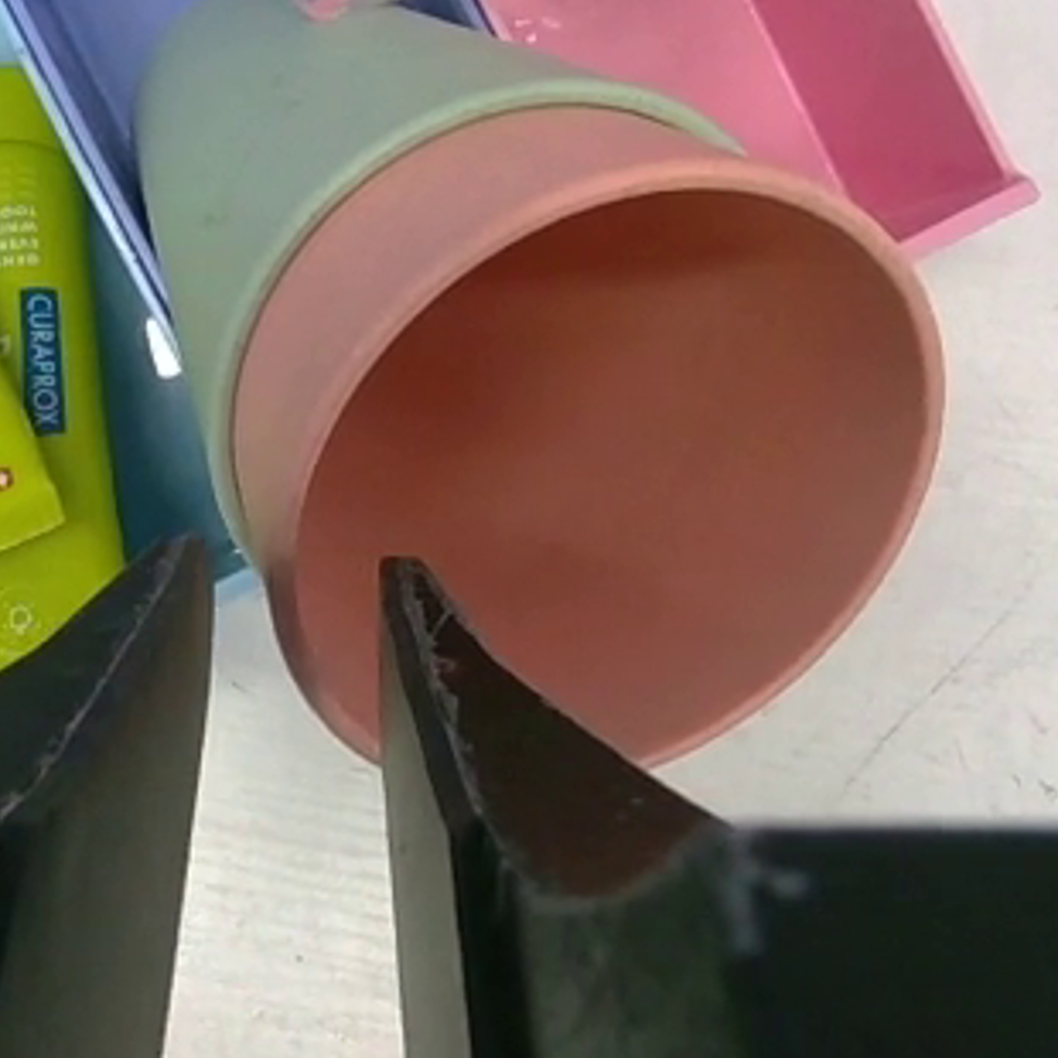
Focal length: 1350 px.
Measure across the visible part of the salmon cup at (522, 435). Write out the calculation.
True size: about 8.2 cm
Endpoints: (234, 429), (937, 446)
Apparent size = sqrt((937 - 234)^2 + (446 - 429)^2) = 703 px
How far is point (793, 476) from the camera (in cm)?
17.2
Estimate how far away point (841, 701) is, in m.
0.315
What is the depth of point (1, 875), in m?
0.068
